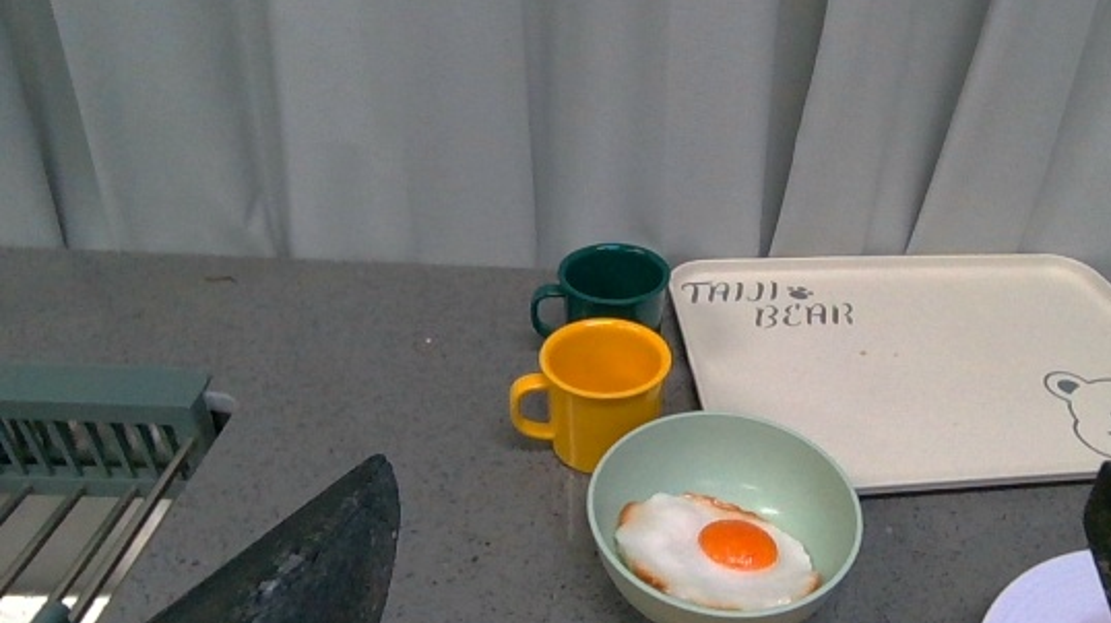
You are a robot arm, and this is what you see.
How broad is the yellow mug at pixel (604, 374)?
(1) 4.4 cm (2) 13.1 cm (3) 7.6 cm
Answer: 3
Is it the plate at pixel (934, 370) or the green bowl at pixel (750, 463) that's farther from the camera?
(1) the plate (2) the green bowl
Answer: 1
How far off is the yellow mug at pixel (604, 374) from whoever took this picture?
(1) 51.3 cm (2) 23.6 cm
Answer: 1
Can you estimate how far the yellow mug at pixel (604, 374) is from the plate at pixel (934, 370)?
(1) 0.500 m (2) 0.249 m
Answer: 2
